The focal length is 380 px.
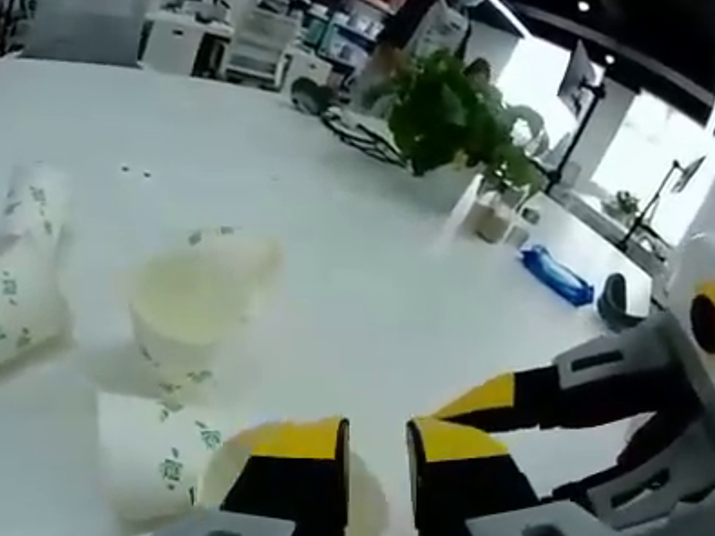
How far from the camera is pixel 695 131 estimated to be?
3223 millimetres

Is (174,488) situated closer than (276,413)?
Yes

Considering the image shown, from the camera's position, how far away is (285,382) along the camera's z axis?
288 millimetres

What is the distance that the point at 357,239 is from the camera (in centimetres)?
53.0

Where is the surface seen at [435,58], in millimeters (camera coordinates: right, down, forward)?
(162, -441, 714)

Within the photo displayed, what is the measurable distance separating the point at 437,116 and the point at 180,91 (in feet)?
1.934

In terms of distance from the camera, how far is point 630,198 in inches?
128.69

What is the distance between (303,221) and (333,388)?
265 millimetres

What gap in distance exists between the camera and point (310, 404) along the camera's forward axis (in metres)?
0.280

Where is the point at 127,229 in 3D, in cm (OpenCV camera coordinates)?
(-23.6, -3.6, 34.0)

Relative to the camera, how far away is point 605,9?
296.6cm

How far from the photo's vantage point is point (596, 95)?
1.771 metres

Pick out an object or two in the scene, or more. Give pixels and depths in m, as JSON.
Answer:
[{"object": "white round table", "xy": [386, 296], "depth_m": 0.446}]

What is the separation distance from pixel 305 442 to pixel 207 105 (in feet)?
2.730

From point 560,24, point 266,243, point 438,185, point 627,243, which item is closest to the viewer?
point 266,243

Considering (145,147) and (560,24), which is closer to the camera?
(145,147)

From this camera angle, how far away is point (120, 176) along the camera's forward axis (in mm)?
403

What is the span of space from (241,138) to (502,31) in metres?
5.543
